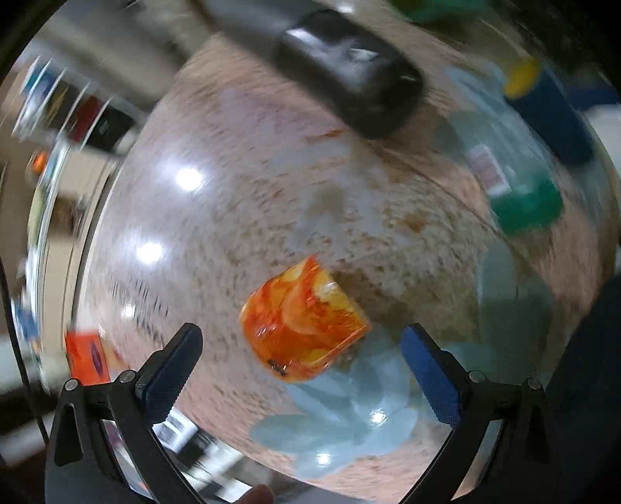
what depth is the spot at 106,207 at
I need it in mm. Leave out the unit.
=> 205
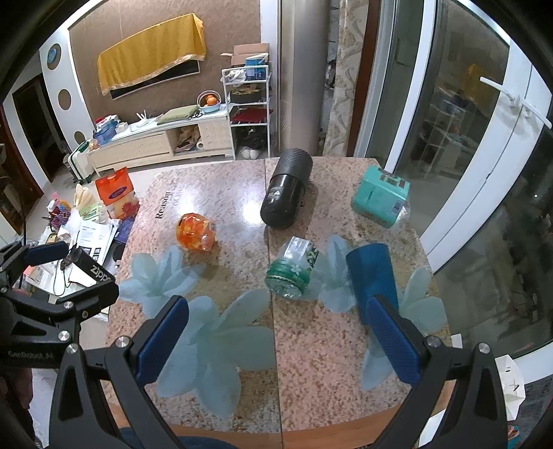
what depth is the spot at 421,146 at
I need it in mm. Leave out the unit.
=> 1537
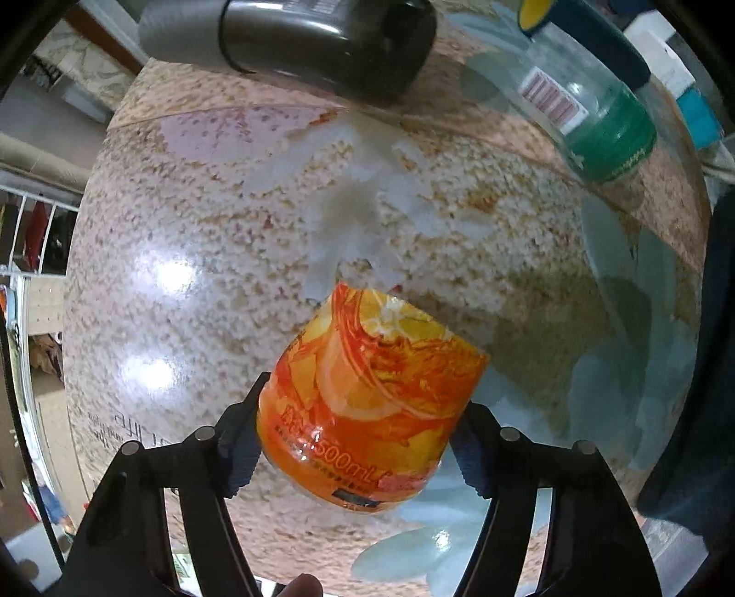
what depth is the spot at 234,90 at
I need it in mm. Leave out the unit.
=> 125
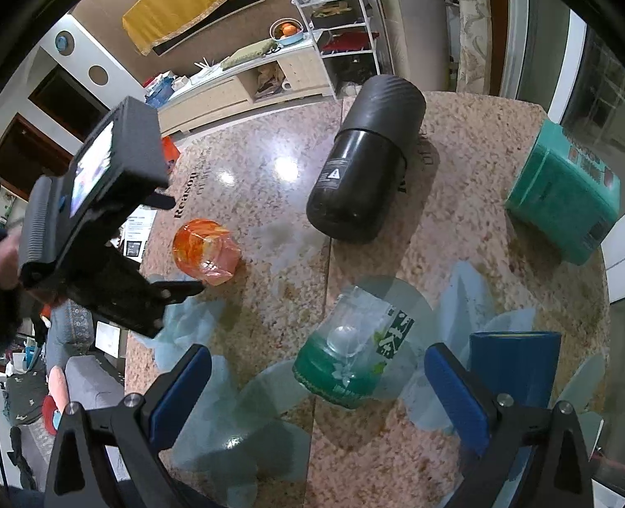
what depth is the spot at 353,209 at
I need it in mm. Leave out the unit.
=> 188
